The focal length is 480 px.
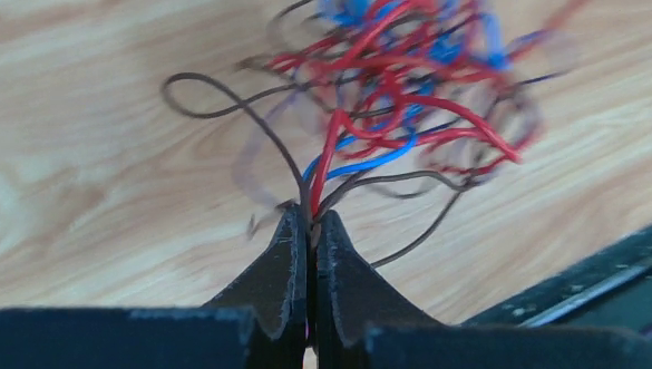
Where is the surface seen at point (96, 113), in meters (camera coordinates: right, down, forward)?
(-0.113, -0.035, 0.234)

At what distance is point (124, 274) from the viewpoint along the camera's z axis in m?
0.252

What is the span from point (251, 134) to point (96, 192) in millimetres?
84

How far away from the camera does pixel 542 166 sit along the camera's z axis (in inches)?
12.41

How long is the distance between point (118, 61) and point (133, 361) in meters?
0.230

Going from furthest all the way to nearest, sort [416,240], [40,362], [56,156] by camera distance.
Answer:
[416,240], [56,156], [40,362]

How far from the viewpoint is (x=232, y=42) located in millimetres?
246

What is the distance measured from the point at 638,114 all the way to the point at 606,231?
0.084 m

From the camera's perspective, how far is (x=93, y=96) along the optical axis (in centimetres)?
23.2

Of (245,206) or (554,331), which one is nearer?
(554,331)

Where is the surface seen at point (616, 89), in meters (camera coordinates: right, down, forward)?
(0.195, -0.064, 0.322)

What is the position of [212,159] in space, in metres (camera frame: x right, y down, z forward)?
(-0.060, -0.013, 0.254)

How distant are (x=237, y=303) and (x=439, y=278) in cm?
24.9

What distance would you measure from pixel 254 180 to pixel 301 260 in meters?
0.165

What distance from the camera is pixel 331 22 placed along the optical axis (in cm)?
25.9

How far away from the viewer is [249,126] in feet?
0.841

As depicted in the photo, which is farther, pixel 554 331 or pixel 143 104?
pixel 143 104

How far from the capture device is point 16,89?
0.222 metres

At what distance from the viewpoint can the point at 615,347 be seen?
34 mm

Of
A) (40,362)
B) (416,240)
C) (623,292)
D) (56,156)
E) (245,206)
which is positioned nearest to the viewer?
(40,362)

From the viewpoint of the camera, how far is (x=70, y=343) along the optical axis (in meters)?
0.033

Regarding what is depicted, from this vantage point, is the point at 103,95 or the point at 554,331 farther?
the point at 103,95

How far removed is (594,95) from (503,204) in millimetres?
96
